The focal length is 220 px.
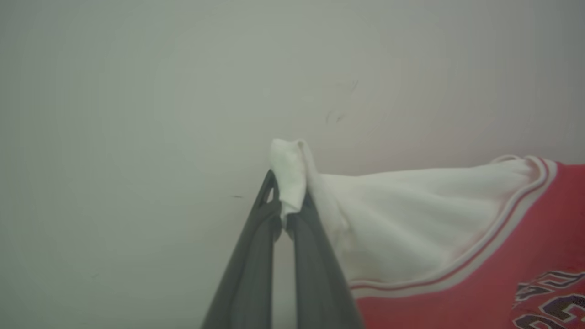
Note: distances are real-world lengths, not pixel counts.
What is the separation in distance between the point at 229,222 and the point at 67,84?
24.0 cm

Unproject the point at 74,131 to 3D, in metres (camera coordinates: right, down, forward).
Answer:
(-0.255, -0.029, 0.254)

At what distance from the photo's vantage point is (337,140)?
0.249m

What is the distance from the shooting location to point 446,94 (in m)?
0.227

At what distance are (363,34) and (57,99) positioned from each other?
33.5 centimetres

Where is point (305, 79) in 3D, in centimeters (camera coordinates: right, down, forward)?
(1.5, -7.7, 22.6)

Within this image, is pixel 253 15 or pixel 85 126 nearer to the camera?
pixel 253 15

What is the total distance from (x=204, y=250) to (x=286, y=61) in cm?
27.8

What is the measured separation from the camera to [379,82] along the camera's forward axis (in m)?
0.224

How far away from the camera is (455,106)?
231mm

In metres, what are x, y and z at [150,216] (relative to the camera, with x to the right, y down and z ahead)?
(-0.191, 0.082, 0.300)

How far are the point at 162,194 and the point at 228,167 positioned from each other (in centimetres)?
9.9

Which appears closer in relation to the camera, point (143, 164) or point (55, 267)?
point (143, 164)

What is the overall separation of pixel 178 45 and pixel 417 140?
0.879ft

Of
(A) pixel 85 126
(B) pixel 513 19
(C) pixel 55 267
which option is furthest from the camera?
(C) pixel 55 267

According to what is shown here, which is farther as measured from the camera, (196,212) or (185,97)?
(196,212)

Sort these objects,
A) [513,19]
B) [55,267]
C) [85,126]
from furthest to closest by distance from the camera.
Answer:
[55,267] > [85,126] > [513,19]

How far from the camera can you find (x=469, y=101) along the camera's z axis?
0.229 m

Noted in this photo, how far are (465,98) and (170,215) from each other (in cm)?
37.7

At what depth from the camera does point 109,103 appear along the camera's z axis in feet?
0.788

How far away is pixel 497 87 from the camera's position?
0.731 feet

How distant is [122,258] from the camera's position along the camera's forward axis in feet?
1.064

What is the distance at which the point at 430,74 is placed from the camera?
220 mm
